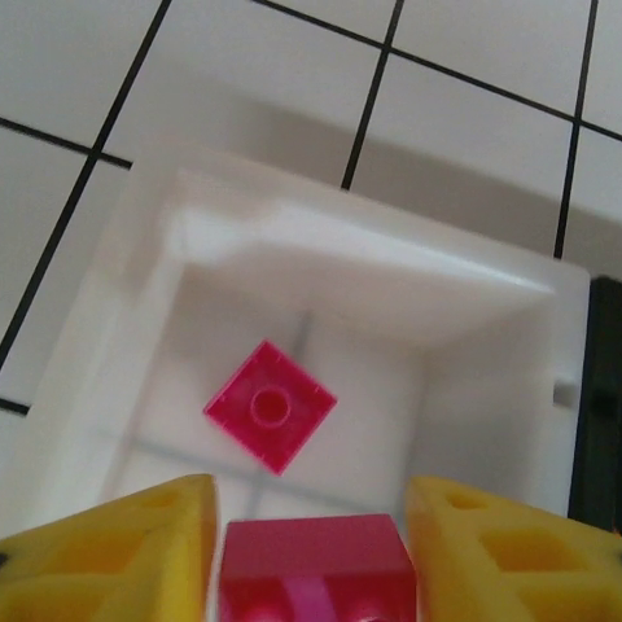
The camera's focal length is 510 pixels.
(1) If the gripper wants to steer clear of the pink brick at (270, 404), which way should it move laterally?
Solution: right
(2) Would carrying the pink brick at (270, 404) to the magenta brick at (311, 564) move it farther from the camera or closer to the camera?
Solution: closer
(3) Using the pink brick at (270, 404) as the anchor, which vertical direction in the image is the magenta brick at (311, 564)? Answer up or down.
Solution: down
